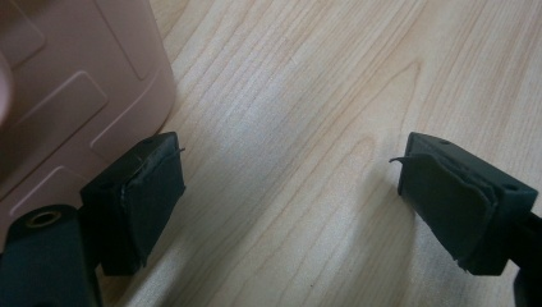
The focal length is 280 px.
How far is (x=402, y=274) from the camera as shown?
0.090m

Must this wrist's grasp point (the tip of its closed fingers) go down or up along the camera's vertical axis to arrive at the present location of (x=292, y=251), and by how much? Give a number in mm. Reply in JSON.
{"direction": "down", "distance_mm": 31}

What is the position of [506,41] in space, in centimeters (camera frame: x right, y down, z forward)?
(11.5, -5.5, 13.4)

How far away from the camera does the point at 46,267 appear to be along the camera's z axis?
0.048 metres

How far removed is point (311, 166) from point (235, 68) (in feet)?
0.186

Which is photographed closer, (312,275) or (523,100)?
(312,275)

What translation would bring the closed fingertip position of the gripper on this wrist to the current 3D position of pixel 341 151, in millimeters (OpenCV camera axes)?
(18, -3, -3)

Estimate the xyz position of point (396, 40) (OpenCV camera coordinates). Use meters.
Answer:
(0.061, -0.055, 0.133)

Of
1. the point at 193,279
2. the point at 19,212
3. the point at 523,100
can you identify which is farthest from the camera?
the point at 523,100

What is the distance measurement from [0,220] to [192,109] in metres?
0.069

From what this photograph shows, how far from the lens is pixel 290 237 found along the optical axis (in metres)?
0.095

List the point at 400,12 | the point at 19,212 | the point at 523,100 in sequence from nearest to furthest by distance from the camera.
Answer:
the point at 19,212 → the point at 523,100 → the point at 400,12

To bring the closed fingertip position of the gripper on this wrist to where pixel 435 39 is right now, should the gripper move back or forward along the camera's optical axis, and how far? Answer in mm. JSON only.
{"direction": "forward", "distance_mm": 22}

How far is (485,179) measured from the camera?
61 mm

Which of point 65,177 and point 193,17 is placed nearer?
point 65,177

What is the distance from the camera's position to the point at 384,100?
0.119 m

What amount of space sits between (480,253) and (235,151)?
7.9 cm

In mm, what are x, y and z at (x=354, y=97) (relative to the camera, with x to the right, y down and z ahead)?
(36, -24, 119)

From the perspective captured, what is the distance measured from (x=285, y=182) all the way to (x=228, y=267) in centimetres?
3.5

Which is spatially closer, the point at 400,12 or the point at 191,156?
the point at 191,156

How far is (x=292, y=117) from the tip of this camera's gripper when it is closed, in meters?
0.017

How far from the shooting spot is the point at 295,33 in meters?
0.134

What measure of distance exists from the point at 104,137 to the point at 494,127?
0.476 feet

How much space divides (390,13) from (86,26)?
0.447 ft

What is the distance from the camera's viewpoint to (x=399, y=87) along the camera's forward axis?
0.399 feet

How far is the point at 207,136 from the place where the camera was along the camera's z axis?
11.0cm

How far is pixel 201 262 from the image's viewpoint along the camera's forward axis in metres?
0.091
